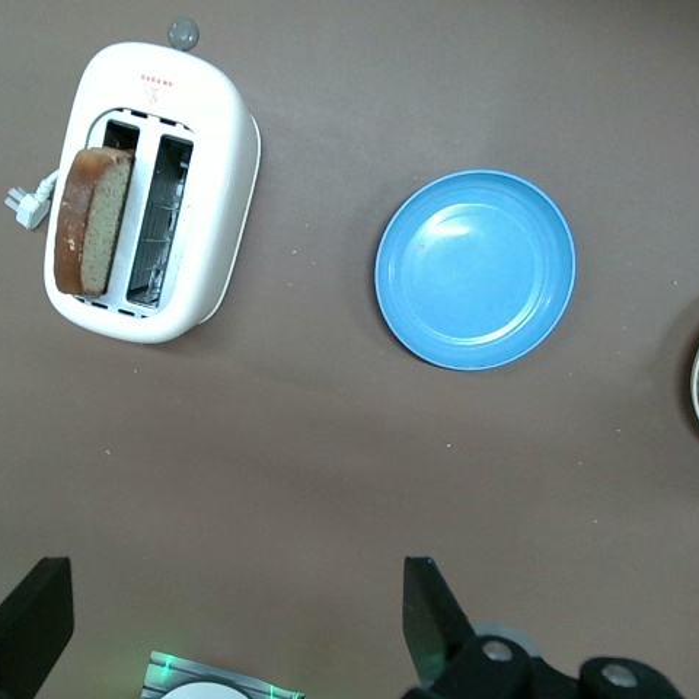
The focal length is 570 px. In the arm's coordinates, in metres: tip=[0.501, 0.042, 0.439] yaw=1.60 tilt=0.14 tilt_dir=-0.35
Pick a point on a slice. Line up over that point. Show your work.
Slice: pixel (101, 171)
Spot straight below the gripper: (288, 321)
Offset right in the picture ≈ -0.112 m
Offset up in the picture ≈ 0.135 m
Picture right, in the arm's axes = (cos(yaw), sin(yaw)) = (cos(1.60), sin(1.60)) = (-0.029, 1.000)
Picture up, in the arm's axes = (-sin(yaw), cos(yaw)) = (-1.000, -0.029)
Move = offset right × picture right + offset up × picture up = -0.112 × (-0.029, 1.000) + 0.135 × (-1.000, -0.029) = (-0.132, -0.116) m
Target = tip + move = (0.501, 0.042) + (-0.132, -0.116) = (0.369, -0.074) m
Length of the move = √((-0.132)² + (-0.116)²) = 0.176 m
Lined up before moving (within 0.02 m)? 0.176 ≥ 0.02, so no
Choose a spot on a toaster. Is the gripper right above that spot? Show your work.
Toaster: pixel (152, 101)
Spot straight below the gripper: (288, 321)
Offset right in the picture ≈ -0.091 m
Offset up in the picture ≈ 0.189 m
Picture right, in the arm's axes = (cos(yaw), sin(yaw)) = (cos(1.60), sin(1.60)) = (-0.029, 1.000)
Picture up, in the arm's axes = (-sin(yaw), cos(yaw)) = (-1.000, -0.029)
Move = offset right × picture right + offset up × picture up = -0.091 × (-0.029, 1.000) + 0.189 × (-1.000, -0.029) = (-0.186, -0.096) m
Target = tip + move = (0.501, 0.042) + (-0.186, -0.096) = (0.315, -0.054) m
Length of the move = √((-0.186)² + (-0.096)²) = 0.209 m
Lined up (within 0.02 m)? 0.209 ≥ 0.02, so no
